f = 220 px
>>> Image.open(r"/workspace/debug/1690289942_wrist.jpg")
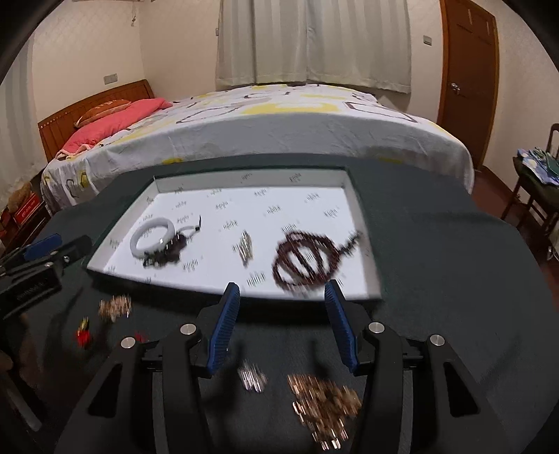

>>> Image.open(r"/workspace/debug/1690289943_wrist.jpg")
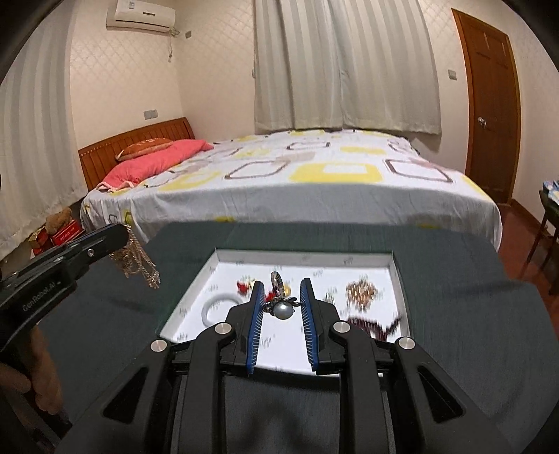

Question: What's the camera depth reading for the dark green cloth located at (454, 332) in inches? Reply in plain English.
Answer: The dark green cloth located at (454, 332) is at a depth of 8.0 inches.

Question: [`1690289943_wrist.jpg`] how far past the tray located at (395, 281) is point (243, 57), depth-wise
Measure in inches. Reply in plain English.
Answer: With the tray located at (395, 281) set to zero depth, point (243, 57) sits at 47.4 inches.

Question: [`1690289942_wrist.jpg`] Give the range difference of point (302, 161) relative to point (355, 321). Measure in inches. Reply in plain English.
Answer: The depth gap between point (355, 321) and the farther point (302, 161) is 13.5 inches.

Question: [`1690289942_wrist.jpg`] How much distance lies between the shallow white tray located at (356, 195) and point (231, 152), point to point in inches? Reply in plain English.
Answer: In the real scene, the shallow white tray located at (356, 195) and point (231, 152) are separated by 14.4 inches, point to point.

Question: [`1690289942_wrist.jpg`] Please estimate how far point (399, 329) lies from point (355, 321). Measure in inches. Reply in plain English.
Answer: Measured in 3D, the distance from point (399, 329) to point (355, 321) is 4.2 inches.

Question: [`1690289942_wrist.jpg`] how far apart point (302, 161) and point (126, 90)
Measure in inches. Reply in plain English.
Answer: The Euclidean distance from point (302, 161) to point (126, 90) measures 82.5 inches.

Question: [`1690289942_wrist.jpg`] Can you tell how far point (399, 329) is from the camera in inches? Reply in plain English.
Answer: The picture puts point (399, 329) at a depth of 5.9 inches.

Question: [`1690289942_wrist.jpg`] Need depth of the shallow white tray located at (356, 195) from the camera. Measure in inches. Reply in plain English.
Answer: The camera is separated from the shallow white tray located at (356, 195) by 9.6 inches.

